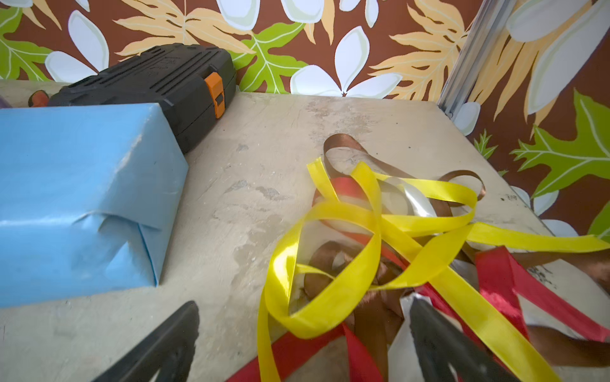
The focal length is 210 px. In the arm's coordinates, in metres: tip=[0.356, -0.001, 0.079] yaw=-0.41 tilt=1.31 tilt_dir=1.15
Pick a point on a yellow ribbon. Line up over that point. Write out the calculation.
Yellow ribbon: pixel (331, 307)
Spot straight below the gripper: (300, 353)
Offset right in the picture: about 0.017 m
Offset up in the picture: about 0.015 m
Picture right, in the arm's axes = (cos(yaw), sin(yaw)) = (cos(-0.41), sin(-0.41)) = (0.917, -0.399)
Picture up, in the arm's axes = (-sin(yaw), cos(yaw)) = (0.399, 0.917)
Move = offset right * picture right + offset up * picture up = 0.017 * (0.917, -0.399) + 0.015 * (0.399, 0.917) = (0.022, 0.007) m
Goal = tip + move = (0.356, -0.001) + (0.022, 0.007) = (0.378, 0.006) m
Distance to move = sqrt(0.022^2 + 0.007^2) = 0.023 m
Lined up to begin with (within 0.02 m)? 0.023 >= 0.02, so no
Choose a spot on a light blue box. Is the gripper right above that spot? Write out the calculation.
Light blue box: pixel (94, 167)
Spot straight below the gripper: (300, 353)
Offset right in the picture: about -0.135 m
Offset up in the picture: about 0.071 m
Picture right, in the arm's axes = (cos(yaw), sin(yaw)) = (cos(-0.41), sin(-0.41)) = (0.917, -0.399)
Picture up, in the arm's axes = (-sin(yaw), cos(yaw)) = (0.399, 0.917)
Move = offset right * picture right + offset up * picture up = -0.135 * (0.917, -0.399) + 0.071 * (0.399, 0.917) = (-0.095, 0.119) m
Goal = tip + move = (0.356, -0.001) + (-0.095, 0.119) = (0.261, 0.118) m
Distance to move = sqrt((-0.095)^2 + 0.119^2) = 0.152 m
Lined up (within 0.02 m)? 0.152 >= 0.02, so no
